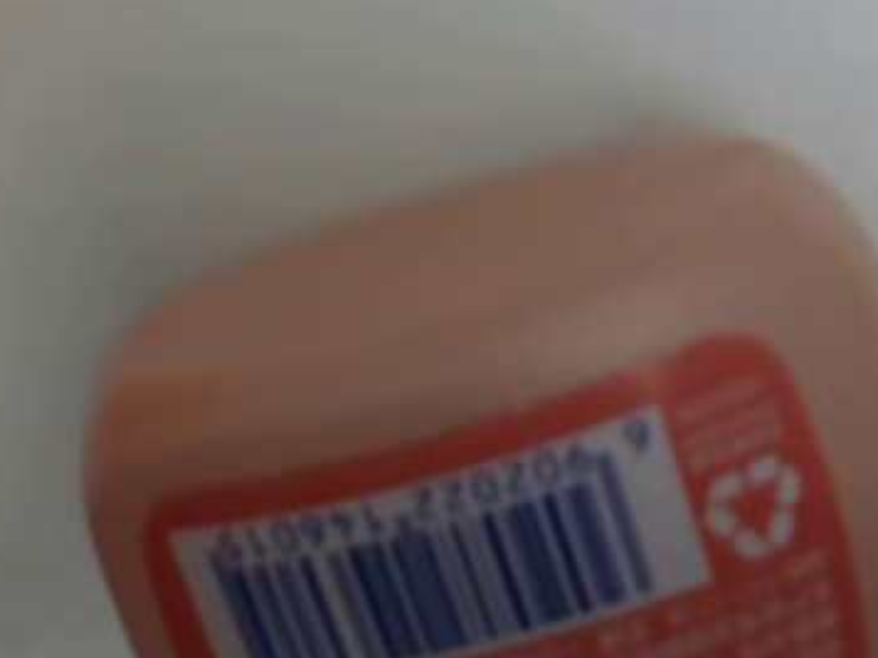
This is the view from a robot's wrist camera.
> Compute the displacement from the fingertips to the pink bottle at (521, 501) in the end-effector frame.
[A] 0.006 m to the right, 0.023 m up and 0.021 m back
[B] 0.006 m to the right, 0.023 m down and 0.021 m back
A
